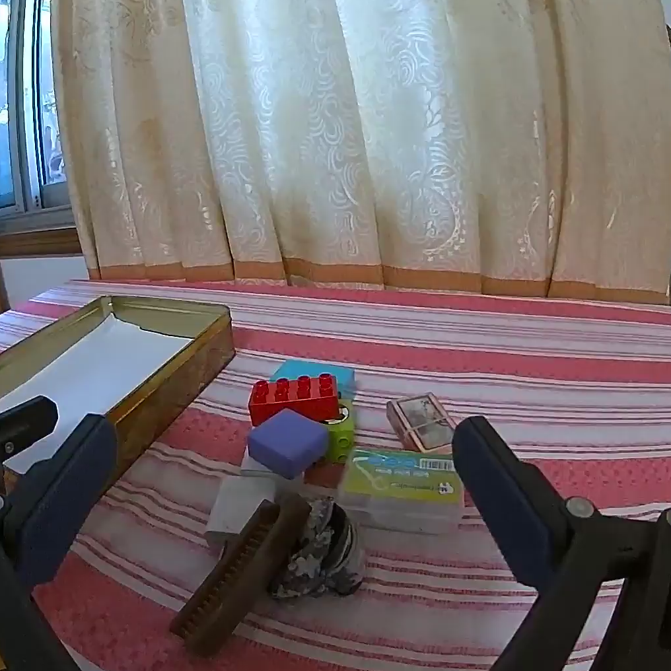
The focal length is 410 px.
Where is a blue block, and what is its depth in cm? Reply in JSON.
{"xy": [284, 444], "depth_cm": 23.3}
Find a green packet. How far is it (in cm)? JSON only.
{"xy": [384, 473], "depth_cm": 22.6}
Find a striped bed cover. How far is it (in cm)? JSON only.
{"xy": [622, 401], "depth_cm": 27.8}
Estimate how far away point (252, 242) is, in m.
0.638
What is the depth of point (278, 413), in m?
0.262
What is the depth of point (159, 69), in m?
0.552
